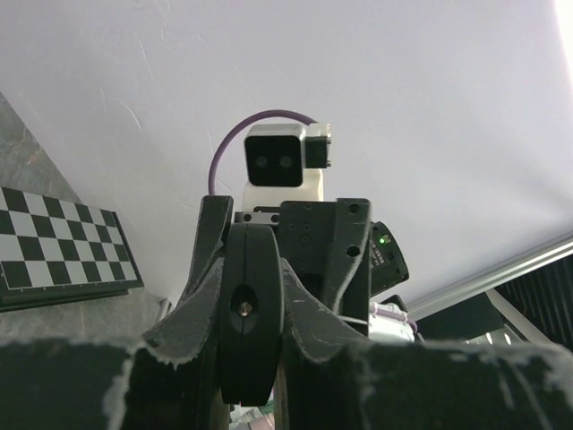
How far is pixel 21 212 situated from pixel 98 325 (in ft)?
0.697

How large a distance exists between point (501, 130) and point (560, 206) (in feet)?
0.752

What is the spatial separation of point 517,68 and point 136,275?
2.629 ft

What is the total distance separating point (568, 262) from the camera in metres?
3.410

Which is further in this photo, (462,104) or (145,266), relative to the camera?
(145,266)

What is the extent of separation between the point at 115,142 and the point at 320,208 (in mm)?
584

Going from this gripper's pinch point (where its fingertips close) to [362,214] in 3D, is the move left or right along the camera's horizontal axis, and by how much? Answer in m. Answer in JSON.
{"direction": "right", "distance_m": 0.060}

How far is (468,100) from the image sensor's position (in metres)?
0.757

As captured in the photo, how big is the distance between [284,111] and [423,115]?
0.268 m

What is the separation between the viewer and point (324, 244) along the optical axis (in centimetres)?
25.6

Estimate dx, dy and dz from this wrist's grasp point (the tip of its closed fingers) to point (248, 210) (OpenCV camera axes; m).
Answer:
(-0.017, -0.023, 0.151)

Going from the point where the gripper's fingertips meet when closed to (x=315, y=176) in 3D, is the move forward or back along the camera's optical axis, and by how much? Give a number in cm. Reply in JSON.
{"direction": "forward", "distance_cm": 14.1}

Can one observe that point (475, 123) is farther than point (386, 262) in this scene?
Yes

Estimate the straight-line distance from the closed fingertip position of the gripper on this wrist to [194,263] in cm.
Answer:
8.6

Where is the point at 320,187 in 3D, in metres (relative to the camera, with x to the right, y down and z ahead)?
(0.024, -0.020, 0.291)

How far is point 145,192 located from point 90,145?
13.3 centimetres

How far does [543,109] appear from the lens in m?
0.777

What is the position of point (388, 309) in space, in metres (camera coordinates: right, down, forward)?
(0.133, 0.125, 0.523)

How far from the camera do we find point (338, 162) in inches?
30.53

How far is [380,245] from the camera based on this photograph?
12.72 inches

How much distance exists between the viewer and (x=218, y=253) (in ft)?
0.767

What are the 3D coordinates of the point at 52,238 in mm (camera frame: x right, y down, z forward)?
(-332, 34, 521)

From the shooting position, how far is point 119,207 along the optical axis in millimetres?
758

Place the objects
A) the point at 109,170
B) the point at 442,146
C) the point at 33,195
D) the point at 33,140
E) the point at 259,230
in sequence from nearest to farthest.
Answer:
1. the point at 259,230
2. the point at 33,195
3. the point at 33,140
4. the point at 109,170
5. the point at 442,146

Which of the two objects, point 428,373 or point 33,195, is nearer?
point 428,373

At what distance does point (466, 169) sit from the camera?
80.8 centimetres

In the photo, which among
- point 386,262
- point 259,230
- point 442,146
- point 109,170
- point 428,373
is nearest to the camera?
point 428,373
